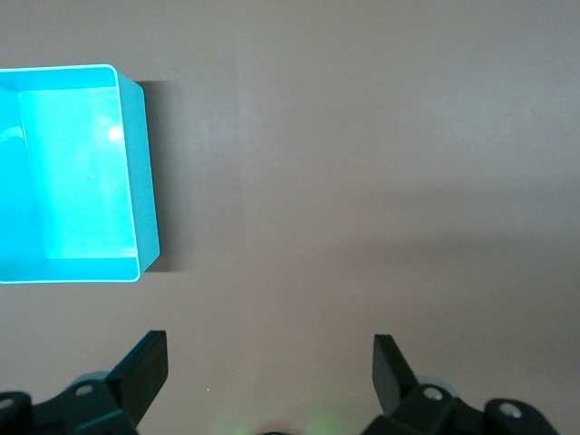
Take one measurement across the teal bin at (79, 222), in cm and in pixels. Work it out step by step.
Real span: about 32.9 cm
Edges: (76, 66), (80, 281)
Span in pixels = sqrt((80 - 76)^2 + (281 - 66)^2) = 215 px
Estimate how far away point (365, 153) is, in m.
0.592
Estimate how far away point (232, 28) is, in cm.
56.3
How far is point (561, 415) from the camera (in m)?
0.668
